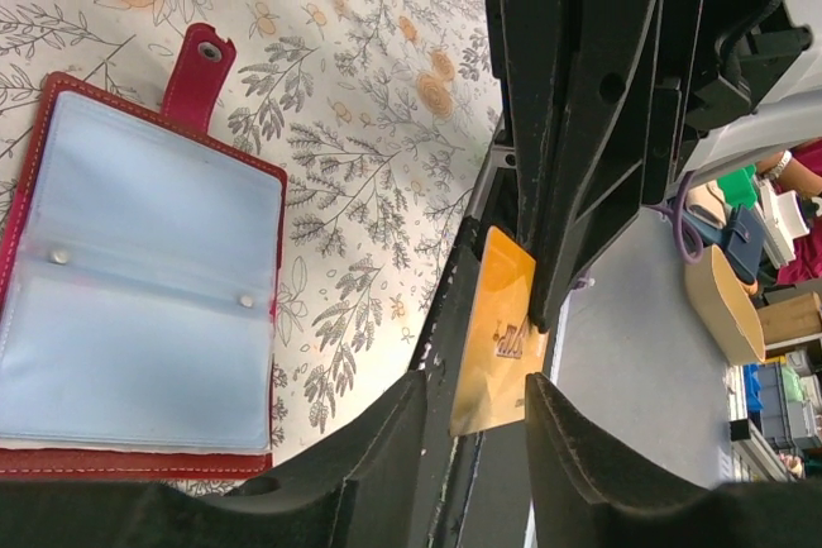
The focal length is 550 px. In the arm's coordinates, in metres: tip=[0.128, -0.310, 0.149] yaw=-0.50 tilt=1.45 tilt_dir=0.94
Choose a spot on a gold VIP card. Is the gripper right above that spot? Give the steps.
Gold VIP card: at (505, 341)
Spot straight below the gripper: (475, 377)
Error right in the image ≈ 0.010 m
Error up in the image ≈ 0.013 m
Image right, in the arm's axes = (cos(yaw), sin(yaw)) = (cos(-0.50), sin(-0.50)) = (0.878, -0.479)
Image up, in the arm's axes = (-sin(yaw), cos(yaw)) = (0.479, 0.878)
Move = error right * image right + error up * image up = 0.010 * (0.878, -0.479) + 0.013 * (0.479, 0.878) = (0.015, 0.007) m
Goal = tip + move = (0.128, -0.310) + (0.015, 0.007) = (0.143, -0.303) m
Length of the move = sqrt(0.015^2 + 0.007^2) = 0.017 m
Lined up (within 0.02 m)? 0.017 < 0.02, so yes
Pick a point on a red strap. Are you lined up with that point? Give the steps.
Red strap: at (206, 53)
Spot straight below the gripper: (475, 377)
Error right in the image ≈ -0.072 m
Error up in the image ≈ 0.163 m
Image right, in the arm's axes = (cos(yaw), sin(yaw)) = (cos(-0.50), sin(-0.50)) = (0.878, -0.479)
Image up, in the arm's axes = (-sin(yaw), cos(yaw)) = (0.479, 0.878)
Move = error right * image right + error up * image up = -0.072 * (0.878, -0.479) + 0.163 * (0.479, 0.878) = (0.015, 0.178) m
Goal = tip + move = (0.128, -0.310) + (0.015, 0.178) = (0.143, -0.132) m
Length of the move = sqrt(0.015^2 + 0.178^2) = 0.179 m
Lined up (within 0.02 m)? 0.179 >= 0.02, so no
